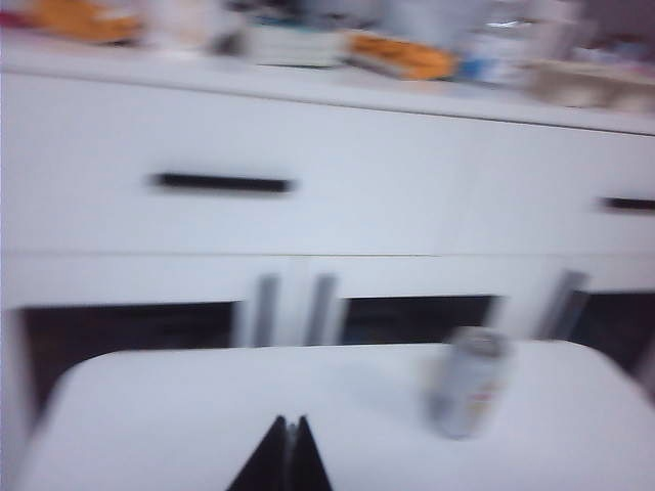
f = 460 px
Q1. The gripper tips — how far from the handle at x=191, y=181?
A) 92.4cm
B) 44.9cm
C) 21.9cm
D) 189.9cm
A1. B

Q2. Do you need to move left to be aligned with the can at x=476, y=362?
A) No
B) Yes
A2. A

Q3. Robot, how far forward along the tool axis is the can at x=476, y=362 from your fingertips?
A) 3.9cm
B) 7.5cm
C) 14.7cm
D) 28.6cm
A3. D

